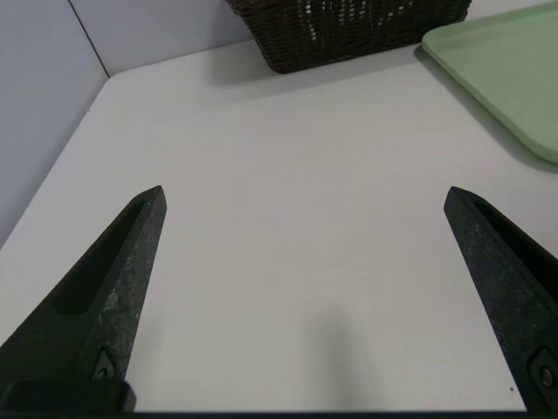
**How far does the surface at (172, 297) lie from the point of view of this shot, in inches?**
9.6 in

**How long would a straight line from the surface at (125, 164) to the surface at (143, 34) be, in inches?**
11.2 in

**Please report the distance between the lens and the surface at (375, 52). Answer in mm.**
443 mm

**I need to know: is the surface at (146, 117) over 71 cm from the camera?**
No

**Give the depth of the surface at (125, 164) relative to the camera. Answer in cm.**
37.7 cm

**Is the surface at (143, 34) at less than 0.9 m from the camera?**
Yes

